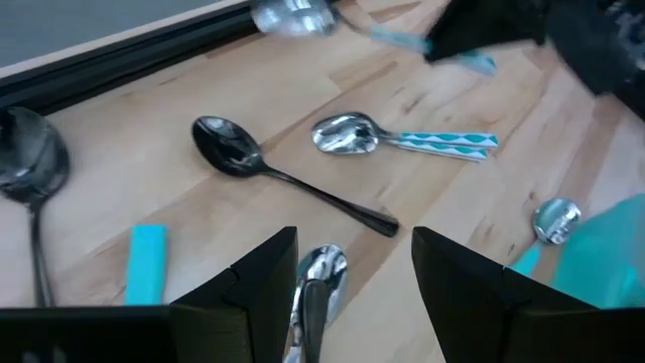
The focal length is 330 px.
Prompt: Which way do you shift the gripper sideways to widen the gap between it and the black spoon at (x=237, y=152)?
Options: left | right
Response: right

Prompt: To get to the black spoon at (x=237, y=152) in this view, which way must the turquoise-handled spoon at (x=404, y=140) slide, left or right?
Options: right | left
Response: left

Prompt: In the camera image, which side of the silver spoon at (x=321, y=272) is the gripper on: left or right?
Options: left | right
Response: right

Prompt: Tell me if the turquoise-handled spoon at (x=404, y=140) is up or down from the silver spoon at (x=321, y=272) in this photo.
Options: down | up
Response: up

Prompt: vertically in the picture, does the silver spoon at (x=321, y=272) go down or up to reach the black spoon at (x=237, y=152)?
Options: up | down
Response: up

